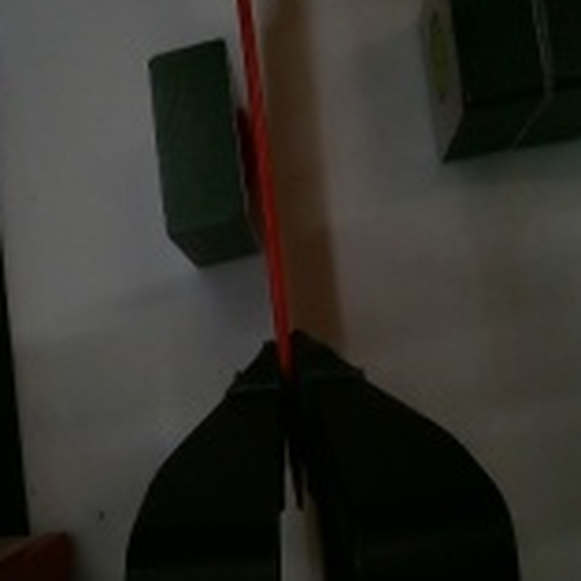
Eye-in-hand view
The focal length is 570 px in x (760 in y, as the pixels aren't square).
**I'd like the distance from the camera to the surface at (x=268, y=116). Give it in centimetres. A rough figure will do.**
Approximately 17 cm.

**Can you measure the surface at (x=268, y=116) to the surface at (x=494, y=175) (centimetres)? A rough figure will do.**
Looks like 7 cm.

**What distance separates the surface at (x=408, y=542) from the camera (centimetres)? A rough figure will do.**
Around 7 cm.

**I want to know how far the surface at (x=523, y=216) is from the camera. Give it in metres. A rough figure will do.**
I'd say 0.16 m.

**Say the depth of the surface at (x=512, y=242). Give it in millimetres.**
About 158 mm.

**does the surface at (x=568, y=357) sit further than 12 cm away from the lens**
Yes

